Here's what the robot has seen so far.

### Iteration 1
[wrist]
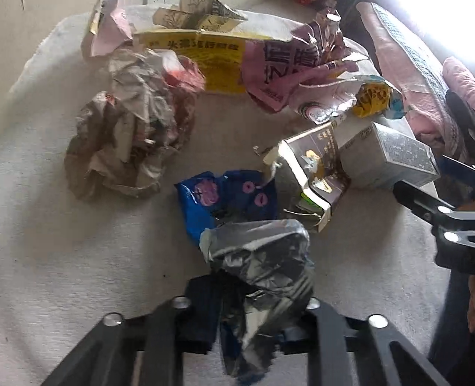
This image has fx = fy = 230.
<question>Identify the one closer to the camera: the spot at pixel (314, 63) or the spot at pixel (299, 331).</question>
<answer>The spot at pixel (299, 331) is closer to the camera.</answer>

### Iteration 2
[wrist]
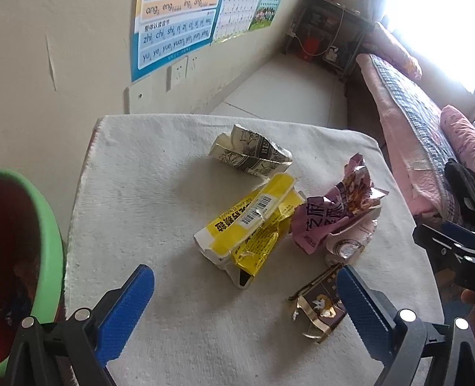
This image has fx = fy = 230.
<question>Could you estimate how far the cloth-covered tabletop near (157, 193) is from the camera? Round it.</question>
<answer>24 centimeters, roughly.</answer>
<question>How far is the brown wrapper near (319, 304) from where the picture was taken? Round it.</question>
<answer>The depth is 19 centimeters.</answer>
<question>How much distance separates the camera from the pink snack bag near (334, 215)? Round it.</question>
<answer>22 centimeters.</answer>
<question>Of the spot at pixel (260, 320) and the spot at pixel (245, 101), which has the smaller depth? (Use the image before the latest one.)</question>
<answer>The spot at pixel (260, 320) is closer.</answer>
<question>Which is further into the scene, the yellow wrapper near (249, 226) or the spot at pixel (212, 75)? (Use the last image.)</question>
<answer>The spot at pixel (212, 75) lies farther out.</answer>
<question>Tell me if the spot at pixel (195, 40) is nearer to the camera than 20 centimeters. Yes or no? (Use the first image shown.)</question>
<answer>Yes</answer>
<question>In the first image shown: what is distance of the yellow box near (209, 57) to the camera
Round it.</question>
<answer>About 16 centimeters.</answer>
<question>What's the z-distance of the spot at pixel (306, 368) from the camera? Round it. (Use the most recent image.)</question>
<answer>Looks like 17 centimeters.</answer>
